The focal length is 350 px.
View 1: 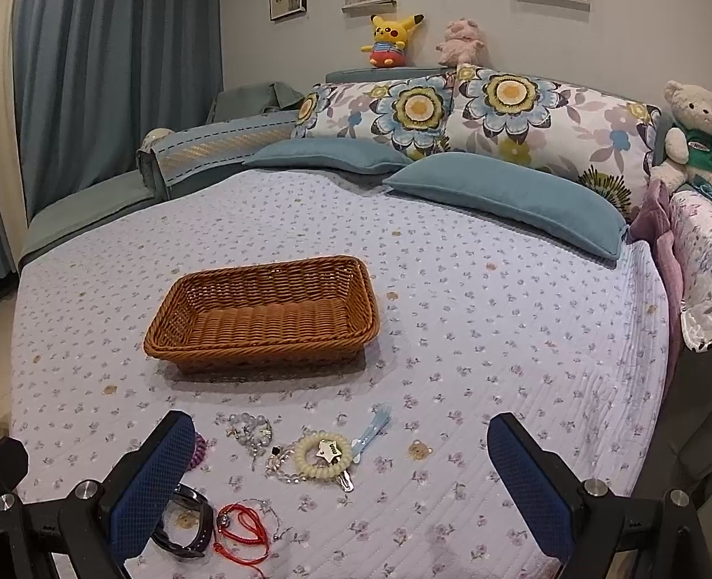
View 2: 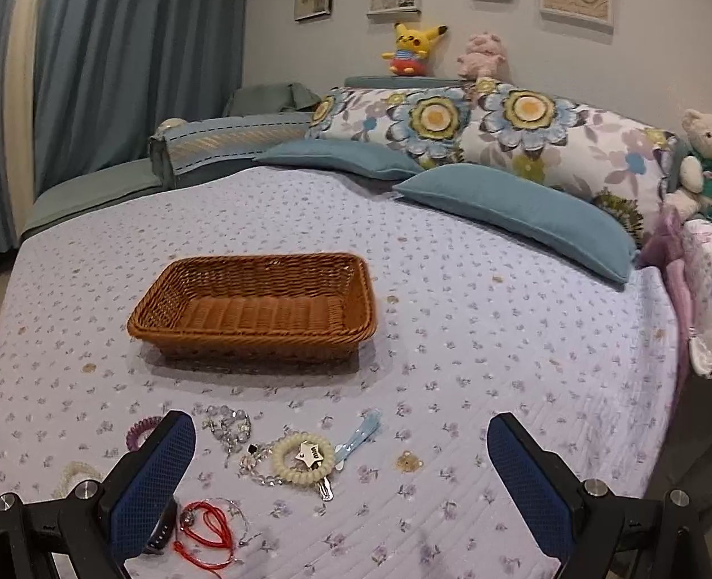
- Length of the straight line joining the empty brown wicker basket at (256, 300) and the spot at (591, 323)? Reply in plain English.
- They're about 54.5 centimeters apart.
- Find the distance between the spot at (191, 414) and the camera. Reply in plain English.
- Looks like 30.5 centimeters.
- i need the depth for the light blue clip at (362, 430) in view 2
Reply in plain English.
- Roughly 30.7 centimeters from the viewpoint.
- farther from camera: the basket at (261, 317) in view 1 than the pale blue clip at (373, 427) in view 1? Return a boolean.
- true
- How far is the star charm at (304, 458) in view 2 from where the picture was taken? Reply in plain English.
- Maybe 26.3 centimeters.
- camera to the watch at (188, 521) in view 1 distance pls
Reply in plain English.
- Looks like 23.1 centimeters.
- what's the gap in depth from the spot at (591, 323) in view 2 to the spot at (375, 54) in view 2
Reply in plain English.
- By about 92.7 centimeters.
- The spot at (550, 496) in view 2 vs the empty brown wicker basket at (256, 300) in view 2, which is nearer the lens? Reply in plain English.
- Should be the spot at (550, 496) in view 2.
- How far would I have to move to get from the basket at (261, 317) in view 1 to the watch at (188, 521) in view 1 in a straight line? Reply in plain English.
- Roughly 30.1 centimeters in a straight line.
